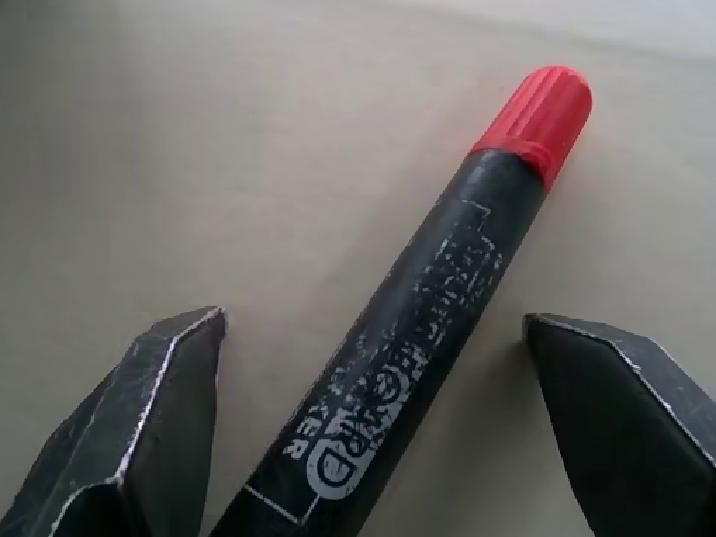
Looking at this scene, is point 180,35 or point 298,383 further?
point 180,35

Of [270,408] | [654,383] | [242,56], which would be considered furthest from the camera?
[242,56]

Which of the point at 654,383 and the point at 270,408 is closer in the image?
the point at 654,383

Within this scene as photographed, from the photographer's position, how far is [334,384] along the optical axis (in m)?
0.09

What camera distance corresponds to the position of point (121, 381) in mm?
70

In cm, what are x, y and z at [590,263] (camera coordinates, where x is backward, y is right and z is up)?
(-11.4, 4.7, 0.1)

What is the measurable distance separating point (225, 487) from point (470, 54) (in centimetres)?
11.2

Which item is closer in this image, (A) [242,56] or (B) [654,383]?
(B) [654,383]

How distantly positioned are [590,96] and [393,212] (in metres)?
0.05

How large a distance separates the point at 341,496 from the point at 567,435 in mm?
38

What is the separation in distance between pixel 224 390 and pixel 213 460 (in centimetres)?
1.2

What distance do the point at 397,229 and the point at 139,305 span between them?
2.08 inches

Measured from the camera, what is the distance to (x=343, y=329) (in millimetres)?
105

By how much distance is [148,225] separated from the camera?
0.11 meters

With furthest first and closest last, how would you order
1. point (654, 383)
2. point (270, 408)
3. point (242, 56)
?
point (242, 56) → point (270, 408) → point (654, 383)

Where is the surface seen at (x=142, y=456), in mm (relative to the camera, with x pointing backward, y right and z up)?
(-60, -24, -21)

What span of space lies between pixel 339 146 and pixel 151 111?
0.04 m

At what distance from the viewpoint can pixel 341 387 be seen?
84 millimetres

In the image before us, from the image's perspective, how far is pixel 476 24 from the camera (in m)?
0.14

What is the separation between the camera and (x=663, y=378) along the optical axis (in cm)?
7.0

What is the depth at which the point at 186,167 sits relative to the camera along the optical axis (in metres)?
0.12

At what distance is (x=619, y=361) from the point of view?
7.4 centimetres

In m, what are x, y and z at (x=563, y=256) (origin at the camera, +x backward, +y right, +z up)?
(-0.114, 0.042, 0.002)
